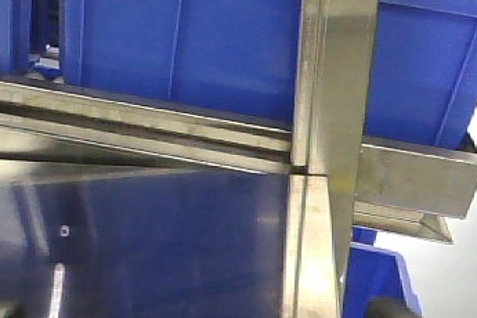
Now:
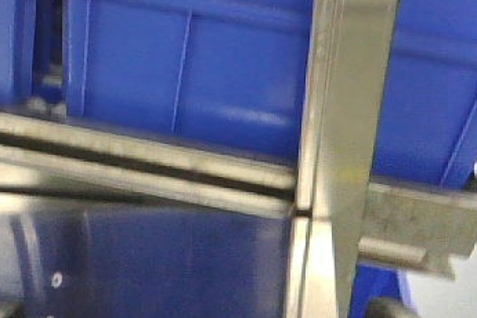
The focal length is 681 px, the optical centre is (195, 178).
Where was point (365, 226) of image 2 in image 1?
[360, 186]
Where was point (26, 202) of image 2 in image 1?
[26, 165]
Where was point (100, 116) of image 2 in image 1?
[97, 85]
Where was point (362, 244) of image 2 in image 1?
[358, 205]
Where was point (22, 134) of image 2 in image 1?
[21, 102]
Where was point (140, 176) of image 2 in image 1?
[137, 139]
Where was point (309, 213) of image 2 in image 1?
[305, 170]
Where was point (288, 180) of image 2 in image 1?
[284, 142]
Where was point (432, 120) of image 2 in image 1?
[424, 78]
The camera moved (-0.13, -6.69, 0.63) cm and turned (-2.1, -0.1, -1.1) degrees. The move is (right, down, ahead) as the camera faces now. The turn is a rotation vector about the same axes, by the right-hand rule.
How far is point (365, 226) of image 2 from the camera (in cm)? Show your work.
In image 1: (360, 186)
Lens distortion: small
Corrected for the turn = (360, 186) rotated by (2.1, 0.1, 1.1) degrees = (361, 164)
Disparity in y = 164 - 226 = -62 px
Pixels from centre = 164 - 178 = -14 px
Depth = (focal length * move down - pixels from centre * move ahead) / disparity = (681 * (-6.69) - (-14) * 0.63) / (-62) = (-4555.89 - (-8.82)) / (-62) = -4547.07 / (-62) = 73.3 cm
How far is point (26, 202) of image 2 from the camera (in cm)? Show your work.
In image 1: (26, 165)
Lens distortion: small
Corrected for the turn = (26, 165) rotated by (2.1, 0.1, 1.1) degrees = (28, 137)
Disparity in y = 137 - 202 = -65 px
Pixels from centre = 137 - 178 = -41 px
Depth = (focal length * move down - pixels from centre * move ahead) / disparity = (681 * (-6.69) - (-41) * 0.63) / (-65) = (-4555.89 - (-25.83)) / (-65) = -4530.06 / (-65) = 69.7 cm
